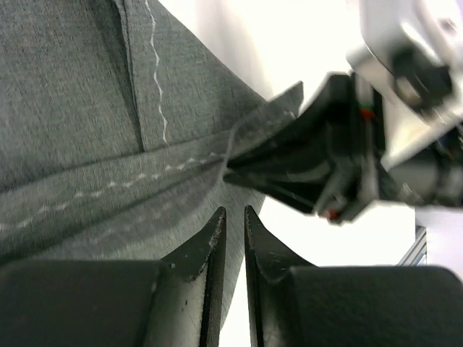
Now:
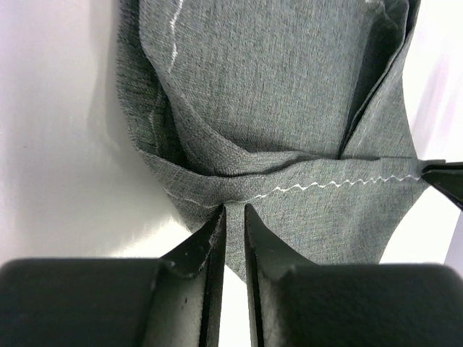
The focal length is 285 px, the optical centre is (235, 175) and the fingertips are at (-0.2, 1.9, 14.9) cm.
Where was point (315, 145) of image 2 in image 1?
[94, 153]
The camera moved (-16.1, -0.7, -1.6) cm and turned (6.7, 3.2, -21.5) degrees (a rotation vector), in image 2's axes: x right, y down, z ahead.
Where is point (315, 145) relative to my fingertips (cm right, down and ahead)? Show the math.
Same point in image 1: (94, 153)
Lens distortion: small
Without the rotation = (94, 153) rotated by (-6.7, -3.2, 21.5) degrees = (88, 132)
Parallax in x = 88 - 315 = -227 px
Pixels from centre = 88 - 235 = -147 px
Depth = (focal length * move right - pixels from centre * move ahead) / parallax = (285 * (-16.1) - (-147) * (-1.6)) / (-227) = (-4588.5 - 235.2) / (-227) = -4823.7 / (-227) = 21.2 cm
Right of the camera = (x - centre x) * depth / focal length = (315 - 235) * 21.2 / 285 = 6.0 cm
Down from the camera = (y - centre y) * depth / focal length = (145 - 175) * 21.2 / 285 = -2.2 cm
From the fingertips = (right, down, depth) - fingertips = (6.0, -2.2, 21.2) - (-0.2, 1.9, 14.9) = (6.2, -4.1, 6.3) cm
Between the fingers? no
